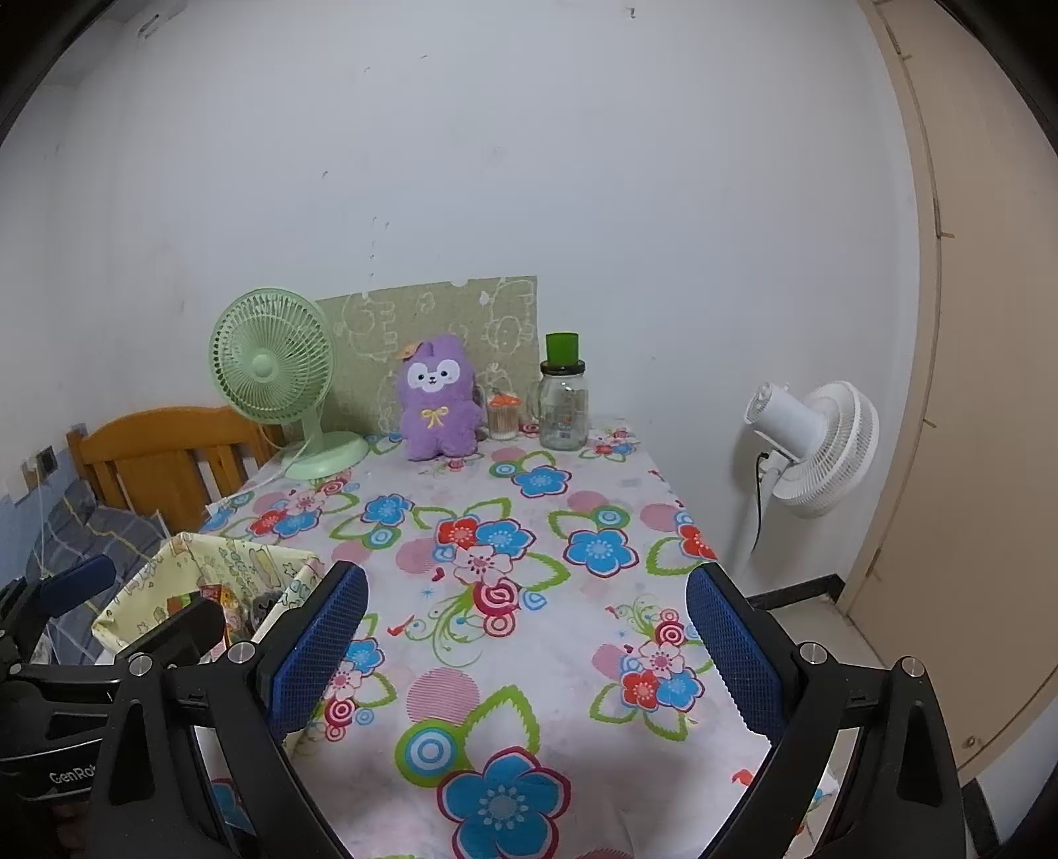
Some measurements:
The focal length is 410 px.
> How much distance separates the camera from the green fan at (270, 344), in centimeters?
That's 49.0 cm.
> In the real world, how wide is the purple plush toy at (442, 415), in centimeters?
I'd say 12.6 cm.
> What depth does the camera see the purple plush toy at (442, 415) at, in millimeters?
Its depth is about 645 mm.
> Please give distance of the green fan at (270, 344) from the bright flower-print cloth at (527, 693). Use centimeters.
About 54.8 cm apart.
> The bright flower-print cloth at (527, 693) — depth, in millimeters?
Roughly 272 mm.
